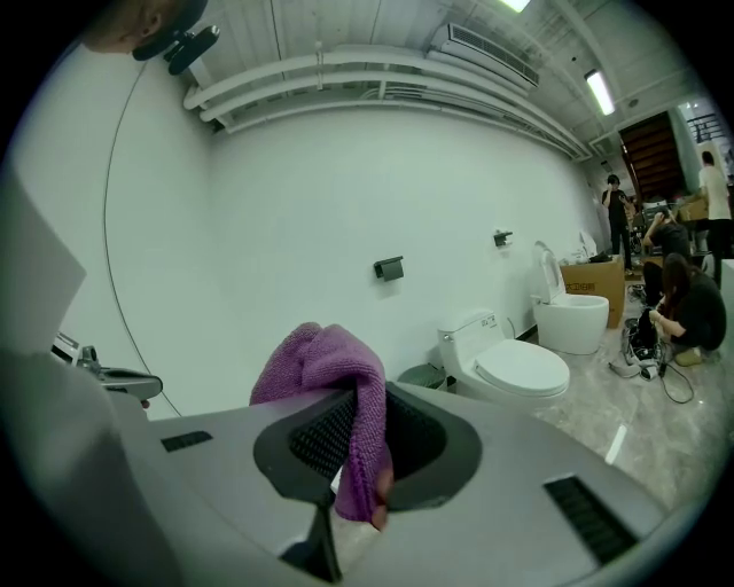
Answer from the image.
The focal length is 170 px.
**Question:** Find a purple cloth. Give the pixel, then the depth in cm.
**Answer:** (327,368), 9.2cm

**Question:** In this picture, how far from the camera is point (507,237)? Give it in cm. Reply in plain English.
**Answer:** The distance between the lens and point (507,237) is 134.8cm.

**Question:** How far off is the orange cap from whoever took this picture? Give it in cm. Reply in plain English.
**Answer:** This photo doesn't show any orange cap.

